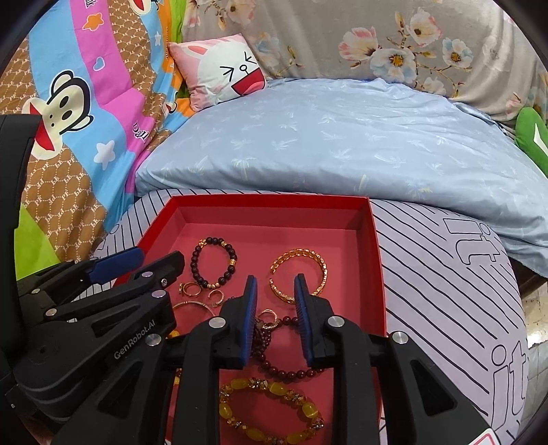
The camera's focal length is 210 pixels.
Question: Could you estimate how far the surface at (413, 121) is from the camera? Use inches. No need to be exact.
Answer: Roughly 16in from the viewpoint.

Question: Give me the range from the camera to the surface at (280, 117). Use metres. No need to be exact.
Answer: I'd estimate 0.45m.

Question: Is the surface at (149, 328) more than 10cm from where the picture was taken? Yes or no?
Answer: No

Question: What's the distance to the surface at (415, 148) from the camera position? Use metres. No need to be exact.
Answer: It's roughly 0.30m from the lens.

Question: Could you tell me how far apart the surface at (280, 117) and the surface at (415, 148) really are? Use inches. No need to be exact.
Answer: Roughly 12in.

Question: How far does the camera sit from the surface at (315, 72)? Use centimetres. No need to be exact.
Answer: Roughly 76cm.

